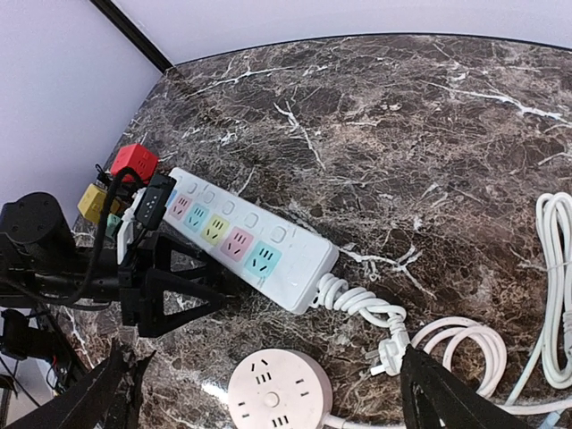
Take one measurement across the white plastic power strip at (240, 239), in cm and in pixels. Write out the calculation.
Physical size ~ 7.7 cm
Opposite edges: (226, 267), (258, 207)
Size in the image = sqrt((258 - 226)**2 + (267 - 207)**2) = 68 px
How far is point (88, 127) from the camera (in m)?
0.664
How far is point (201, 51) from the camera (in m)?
0.694
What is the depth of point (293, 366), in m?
0.254
